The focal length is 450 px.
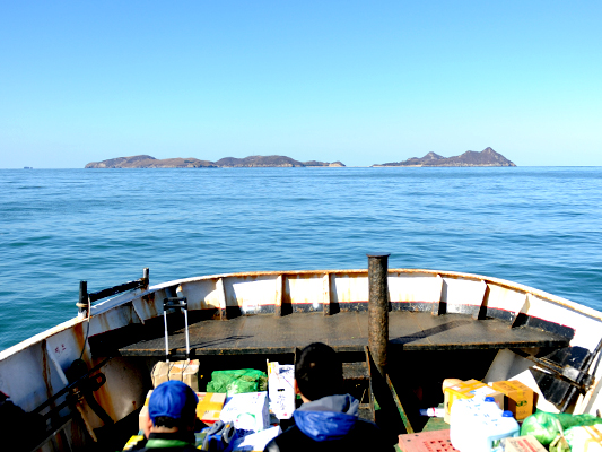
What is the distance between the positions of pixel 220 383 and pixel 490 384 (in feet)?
11.9

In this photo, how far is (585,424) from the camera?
187 inches

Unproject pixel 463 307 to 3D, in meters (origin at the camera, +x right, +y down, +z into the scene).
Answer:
(2.80, 1.41, 7.72)

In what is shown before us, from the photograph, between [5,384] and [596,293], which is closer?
[5,384]

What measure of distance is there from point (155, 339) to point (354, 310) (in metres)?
3.34

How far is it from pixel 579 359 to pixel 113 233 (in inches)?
1198

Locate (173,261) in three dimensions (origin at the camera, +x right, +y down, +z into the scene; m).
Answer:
(-6.66, 1.86, 23.83)

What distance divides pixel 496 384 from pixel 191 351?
4160 millimetres

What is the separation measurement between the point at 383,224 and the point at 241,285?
2830 cm

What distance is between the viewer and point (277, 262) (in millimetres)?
23619

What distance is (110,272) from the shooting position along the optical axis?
70.4 feet

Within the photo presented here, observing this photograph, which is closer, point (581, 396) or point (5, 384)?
point (5, 384)

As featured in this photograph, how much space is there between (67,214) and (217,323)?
39.6 metres

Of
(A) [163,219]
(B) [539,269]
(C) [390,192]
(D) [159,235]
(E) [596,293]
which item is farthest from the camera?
(C) [390,192]

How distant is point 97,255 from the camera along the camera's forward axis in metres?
24.6

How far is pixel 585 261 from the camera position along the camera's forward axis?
70.8ft

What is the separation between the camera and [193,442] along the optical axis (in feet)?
8.92

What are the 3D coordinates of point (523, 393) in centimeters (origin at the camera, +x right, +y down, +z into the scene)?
(294, 222, 590)

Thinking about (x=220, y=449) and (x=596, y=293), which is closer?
(x=220, y=449)

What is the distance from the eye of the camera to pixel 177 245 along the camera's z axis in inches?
1096

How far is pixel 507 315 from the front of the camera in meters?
7.30

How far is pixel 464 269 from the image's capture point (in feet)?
70.1

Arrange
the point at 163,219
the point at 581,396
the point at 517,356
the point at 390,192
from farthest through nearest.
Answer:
the point at 390,192
the point at 163,219
the point at 517,356
the point at 581,396
